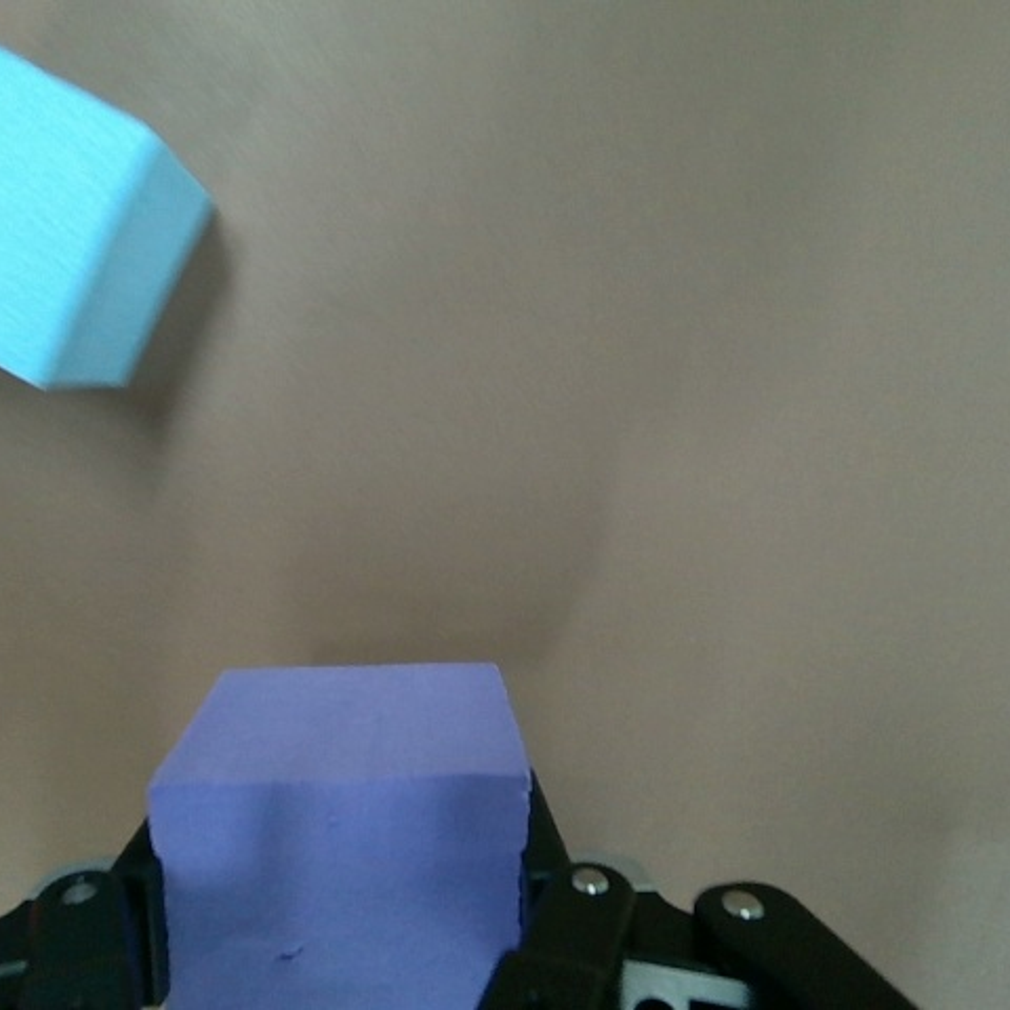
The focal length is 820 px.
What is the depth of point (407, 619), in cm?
24.9
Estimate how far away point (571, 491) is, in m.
0.244
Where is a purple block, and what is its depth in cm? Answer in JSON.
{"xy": [341, 809], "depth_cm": 12.4}
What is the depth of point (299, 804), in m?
0.123
